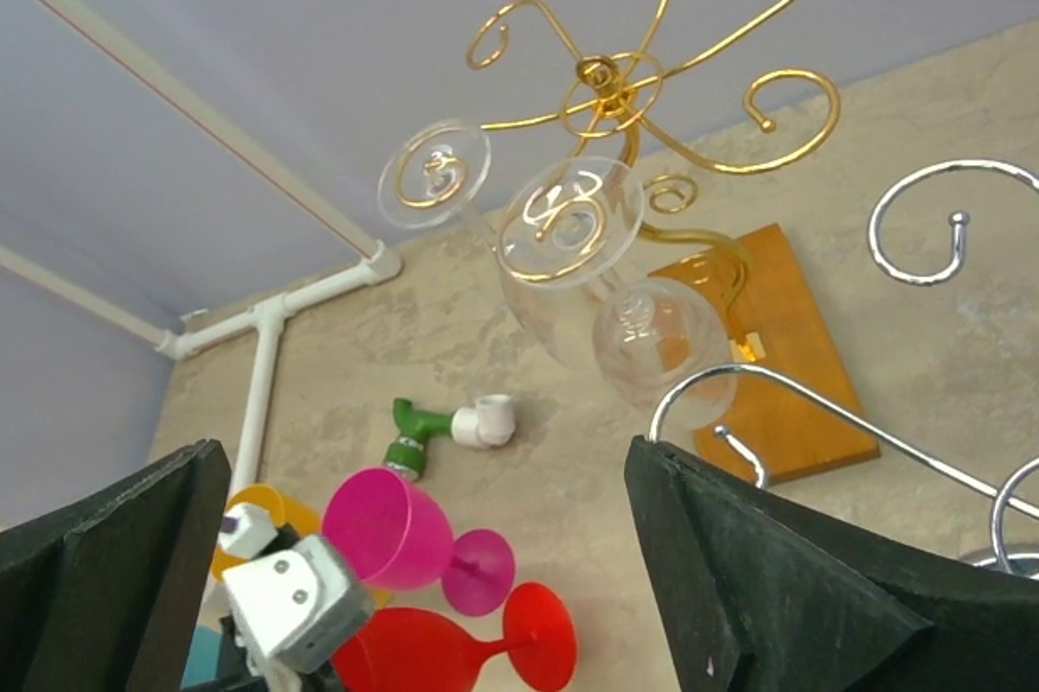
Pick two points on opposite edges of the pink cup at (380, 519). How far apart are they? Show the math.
Physical size ~ 9.9 cm
Endpoints: (347, 478), (431, 582)
Apparent size = sqrt((431 - 347)**2 + (582 - 478)**2) = 134 px
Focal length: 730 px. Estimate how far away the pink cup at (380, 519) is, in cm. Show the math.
Distance from the camera = focal length * physical size / apparent size = 730 * 9.9 / 134 = 53.9 cm
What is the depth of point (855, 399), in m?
0.526
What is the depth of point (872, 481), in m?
0.511
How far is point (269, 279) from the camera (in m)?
1.034
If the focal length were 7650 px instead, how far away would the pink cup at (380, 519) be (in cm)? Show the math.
Distance from the camera = focal length * physical size / apparent size = 7650 * 9.9 / 134 = 565.2 cm
